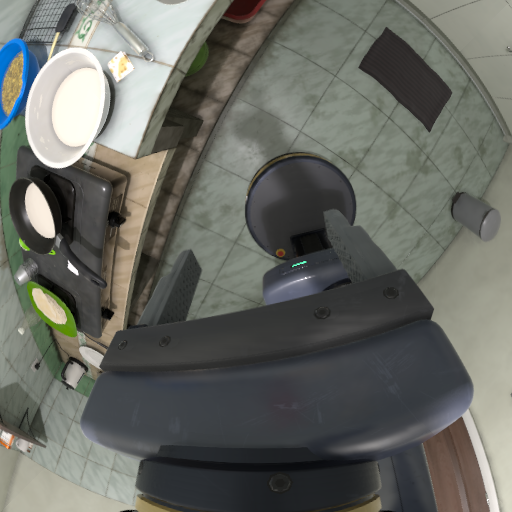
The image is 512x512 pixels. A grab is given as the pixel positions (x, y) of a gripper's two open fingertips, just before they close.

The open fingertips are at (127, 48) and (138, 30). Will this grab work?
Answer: Yes

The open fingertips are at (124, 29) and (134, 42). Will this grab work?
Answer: No

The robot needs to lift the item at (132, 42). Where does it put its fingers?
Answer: [[125, 47], [141, 31]]

